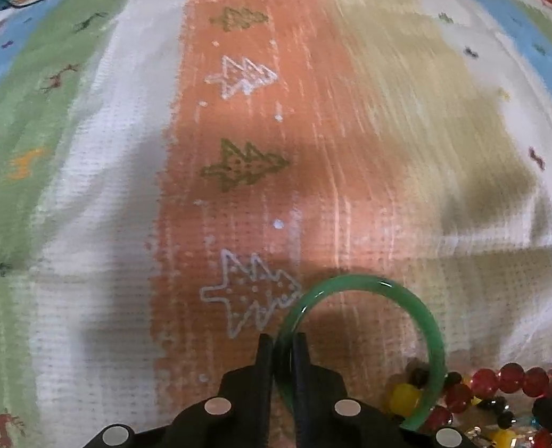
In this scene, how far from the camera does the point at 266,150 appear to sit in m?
0.164

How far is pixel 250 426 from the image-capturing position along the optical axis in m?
0.068

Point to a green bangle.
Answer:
(432,340)

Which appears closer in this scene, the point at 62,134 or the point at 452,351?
the point at 452,351

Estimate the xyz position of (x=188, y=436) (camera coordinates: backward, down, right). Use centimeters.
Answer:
(-6.2, 4.8, -2.1)

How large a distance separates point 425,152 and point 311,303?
0.351ft

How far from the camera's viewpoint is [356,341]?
12.8 centimetres

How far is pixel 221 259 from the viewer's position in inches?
5.43

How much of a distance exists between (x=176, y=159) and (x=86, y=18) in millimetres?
227

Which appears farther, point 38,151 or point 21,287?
point 38,151

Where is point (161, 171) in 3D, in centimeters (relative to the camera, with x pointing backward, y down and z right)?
(-15.8, -2.8, -5.8)

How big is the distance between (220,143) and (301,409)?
13.3cm

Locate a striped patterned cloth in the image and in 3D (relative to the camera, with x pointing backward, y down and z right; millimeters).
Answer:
(328,126), at (-171, -53, 28)

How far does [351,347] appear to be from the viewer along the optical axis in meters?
0.127

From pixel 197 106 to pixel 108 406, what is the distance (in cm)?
16.0

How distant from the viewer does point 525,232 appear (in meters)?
0.147

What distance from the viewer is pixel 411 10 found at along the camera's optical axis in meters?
0.236

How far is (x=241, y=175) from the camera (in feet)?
0.509

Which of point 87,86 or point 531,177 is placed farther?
point 87,86
